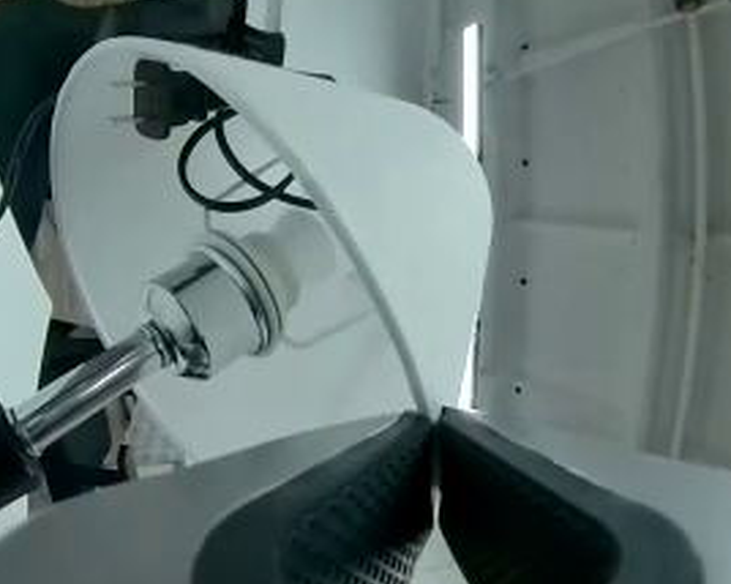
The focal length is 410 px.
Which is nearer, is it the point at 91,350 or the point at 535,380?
the point at 91,350

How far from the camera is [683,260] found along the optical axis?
7.050 ft

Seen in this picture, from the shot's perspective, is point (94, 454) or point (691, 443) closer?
point (94, 454)

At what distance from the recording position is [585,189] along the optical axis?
2812 mm

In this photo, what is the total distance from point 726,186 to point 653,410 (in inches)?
61.13

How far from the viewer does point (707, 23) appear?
5.443 feet

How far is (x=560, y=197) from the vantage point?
3053mm

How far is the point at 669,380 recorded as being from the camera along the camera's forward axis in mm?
2337

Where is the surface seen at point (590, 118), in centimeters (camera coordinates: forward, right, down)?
(262.7, 169.0, -127.1)

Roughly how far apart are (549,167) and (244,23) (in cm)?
287.4

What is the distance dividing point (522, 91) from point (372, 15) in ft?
6.45

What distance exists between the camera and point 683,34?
5.917ft

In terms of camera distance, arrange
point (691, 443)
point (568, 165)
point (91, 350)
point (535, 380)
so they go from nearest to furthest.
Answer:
point (91, 350) → point (691, 443) → point (568, 165) → point (535, 380)

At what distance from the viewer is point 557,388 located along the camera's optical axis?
3.31m

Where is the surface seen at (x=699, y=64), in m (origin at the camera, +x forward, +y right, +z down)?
(1.721, 1.980, -1.293)

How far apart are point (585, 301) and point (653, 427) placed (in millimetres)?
1051

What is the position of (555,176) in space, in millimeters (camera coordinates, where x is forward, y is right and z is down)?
(3066, 1556, -925)

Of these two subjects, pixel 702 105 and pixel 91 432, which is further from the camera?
pixel 702 105

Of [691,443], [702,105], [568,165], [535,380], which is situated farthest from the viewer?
[535,380]

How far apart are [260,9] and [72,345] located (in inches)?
152.25

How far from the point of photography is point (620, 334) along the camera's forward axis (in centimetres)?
266.4

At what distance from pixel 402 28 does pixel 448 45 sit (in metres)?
0.63

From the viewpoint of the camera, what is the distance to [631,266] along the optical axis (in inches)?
98.78
